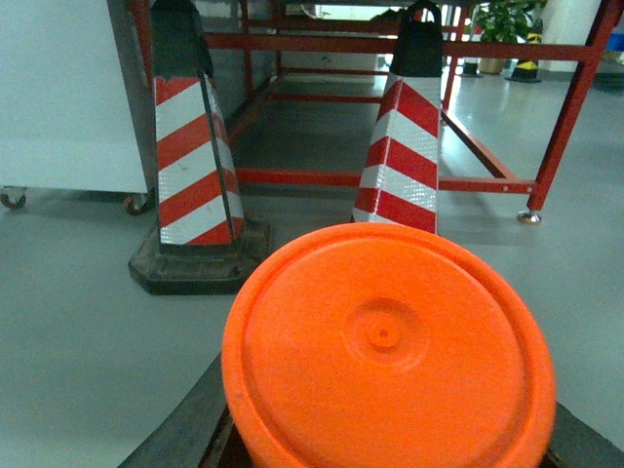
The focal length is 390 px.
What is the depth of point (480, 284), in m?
0.066
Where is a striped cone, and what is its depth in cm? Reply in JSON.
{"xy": [397, 192], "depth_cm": 98.7}
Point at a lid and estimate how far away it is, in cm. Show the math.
Location: (380, 350)
Opposite edges: (223, 345), (545, 345)
Size in the image = 545 − 223 = 322 px
Actual size ≈ 5.2 cm
Distance = focal length × actual size / size in the image = 390 × 5.2 / 322 = 6.3 cm
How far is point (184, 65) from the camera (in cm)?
83.7
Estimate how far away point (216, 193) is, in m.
0.957
